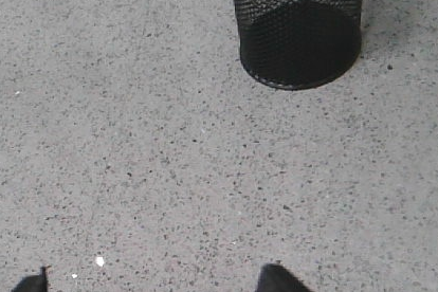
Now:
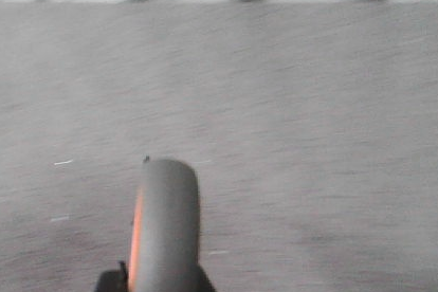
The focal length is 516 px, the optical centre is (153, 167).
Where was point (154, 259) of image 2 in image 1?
moved
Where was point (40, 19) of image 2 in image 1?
out of view
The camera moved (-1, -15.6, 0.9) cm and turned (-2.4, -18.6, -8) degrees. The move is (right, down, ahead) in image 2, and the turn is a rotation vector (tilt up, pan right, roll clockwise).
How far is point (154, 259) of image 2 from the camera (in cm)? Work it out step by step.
Match in image 1: it moved, so can't triangulate
Estimated depth ≈ 8.6 cm
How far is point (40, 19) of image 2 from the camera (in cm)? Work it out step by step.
Match in image 1: out of view, so can't triangulate
Estimated depth ≈ 76.0 cm
